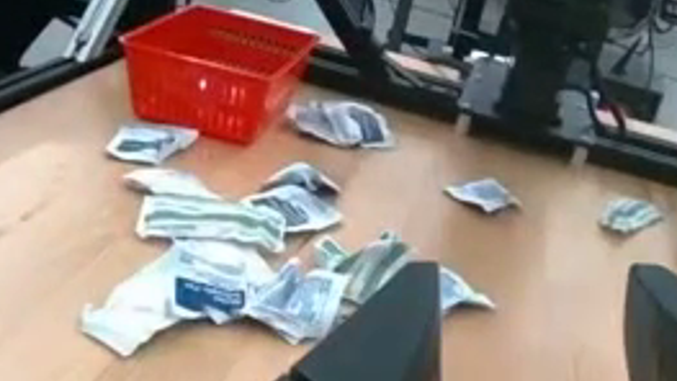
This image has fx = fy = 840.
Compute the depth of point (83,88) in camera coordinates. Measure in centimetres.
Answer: 61.4 centimetres
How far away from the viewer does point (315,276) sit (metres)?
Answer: 0.428 metres
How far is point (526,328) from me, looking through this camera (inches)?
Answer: 17.2 inches
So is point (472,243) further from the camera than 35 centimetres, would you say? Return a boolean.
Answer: true
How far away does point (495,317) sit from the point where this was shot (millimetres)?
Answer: 443 millimetres
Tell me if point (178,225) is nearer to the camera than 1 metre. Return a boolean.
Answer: true
